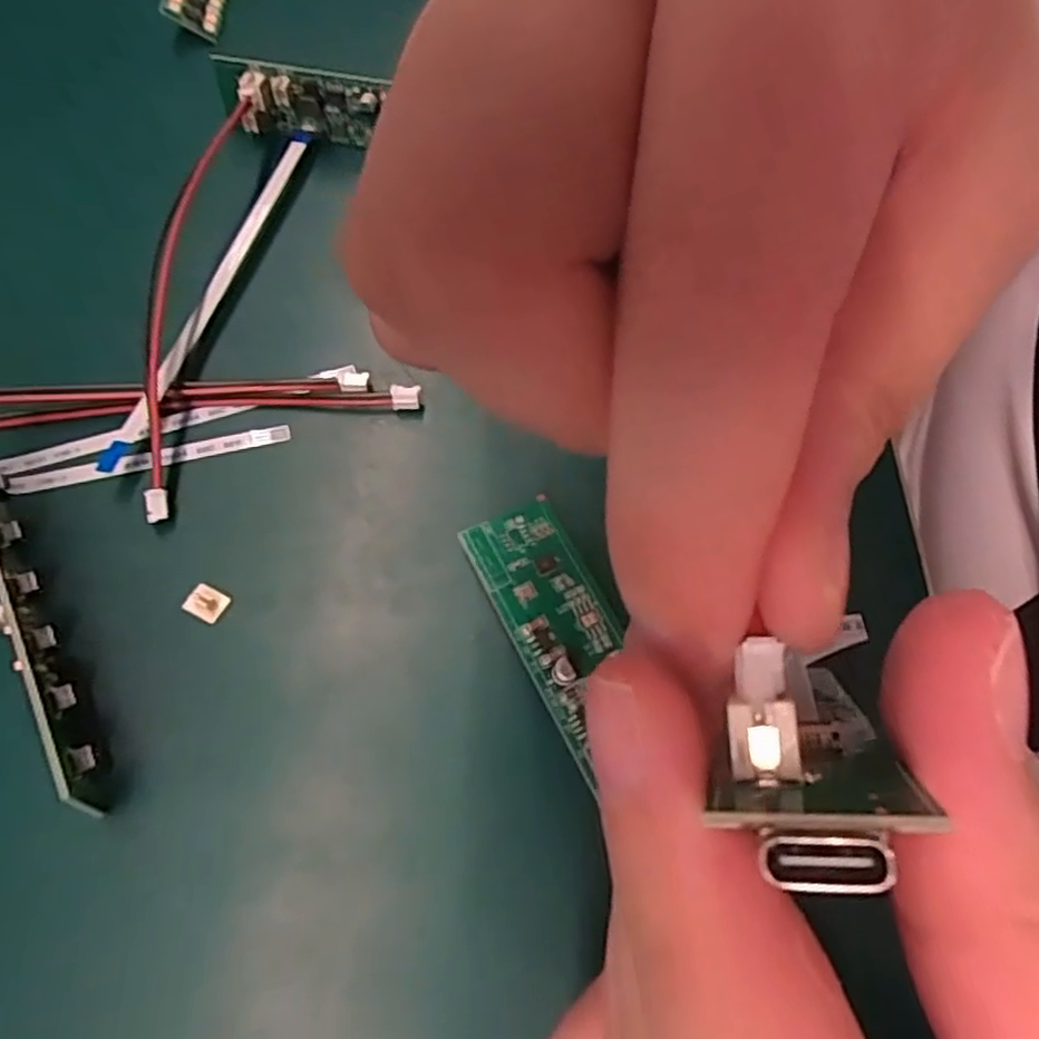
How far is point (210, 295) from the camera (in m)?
0.19
